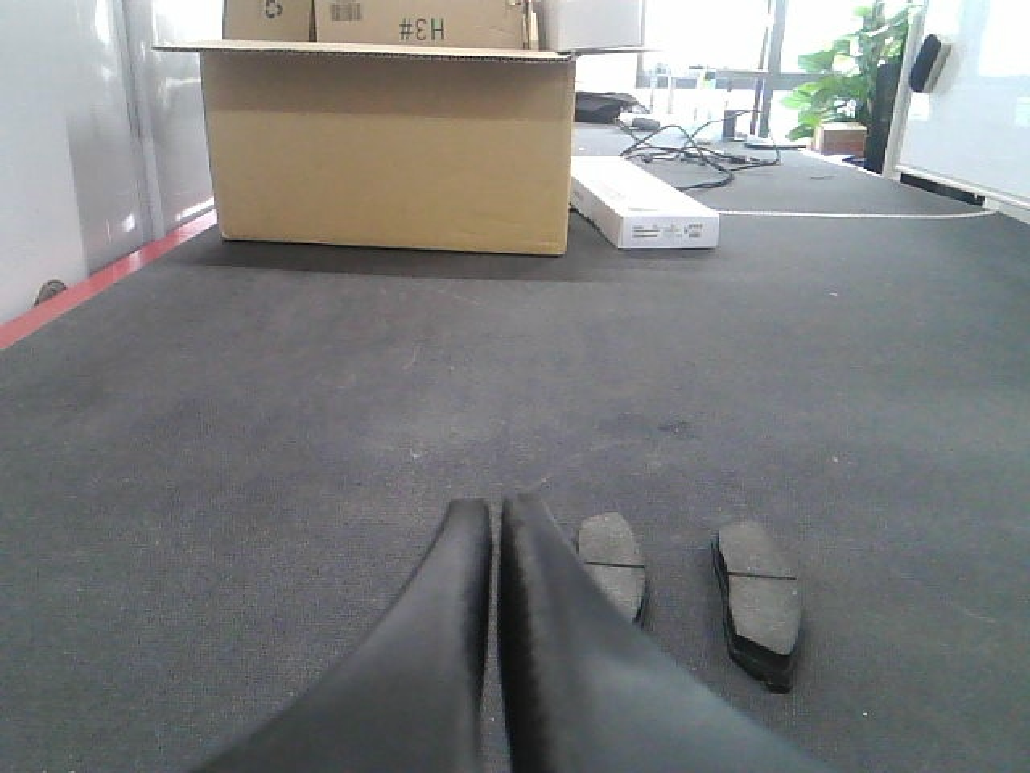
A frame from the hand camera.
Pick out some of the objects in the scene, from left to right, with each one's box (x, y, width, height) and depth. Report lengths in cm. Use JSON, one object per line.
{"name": "large cardboard box", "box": [166, 40, 409, 214], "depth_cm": 98.3}
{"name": "white rectangular box", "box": [570, 156, 149, 92], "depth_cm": 110.1}
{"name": "black cable", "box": [616, 110, 166, 82], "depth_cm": 193.9}
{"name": "whiteboard", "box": [895, 0, 135, 208], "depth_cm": 151.2}
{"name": "black whiteboard eraser", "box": [909, 34, 41, 59], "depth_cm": 163.0}

